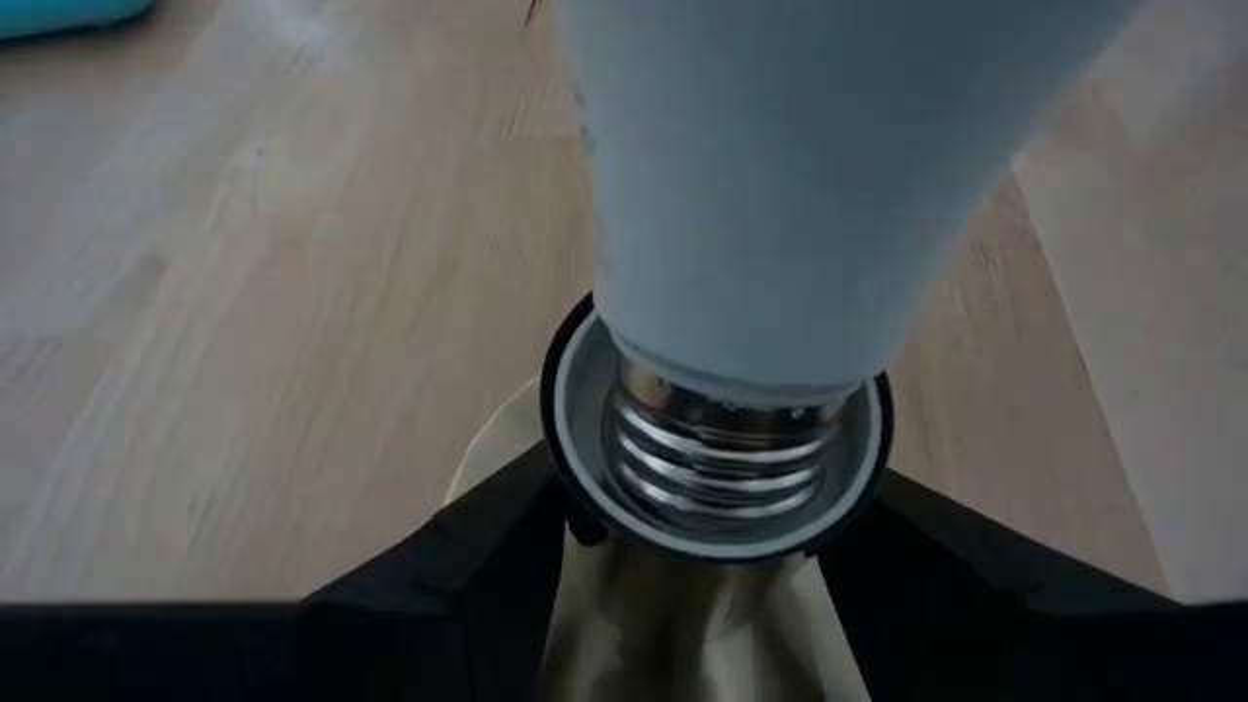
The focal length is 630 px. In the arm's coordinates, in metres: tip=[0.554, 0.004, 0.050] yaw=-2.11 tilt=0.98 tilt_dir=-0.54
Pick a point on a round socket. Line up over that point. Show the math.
Round socket: at (587, 418)
Going straight down, the gripper lands at: (673, 550)
Error right in the image ~ -0.015 m
Error up in the image ~ -0.006 m (measured in the arm's xy plane; from this camera angle, the point appears above the landing spot)
Image right, in the arm's axes = (cos(yaw), sin(yaw)) = (cos(-2.11), sin(-2.11)) = (-0.513, -0.858)
Image up, in the arm's axes = (-sin(yaw), cos(yaw)) = (0.858, -0.513)
Move = error right * image right + error up * image up = -0.015 * (-0.513, -0.858) + (-0.006) * (0.858, -0.513) = (0.003, 0.016) m
Target = tip + move = (0.554, 0.004) + (0.003, 0.016) = (0.557, 0.020) m
Length of the move = sqrt(0.003**2 + 0.016**2) = 0.016 m
Lined up before moving (within 0.02 m)? 0.016 < 0.02, so yes
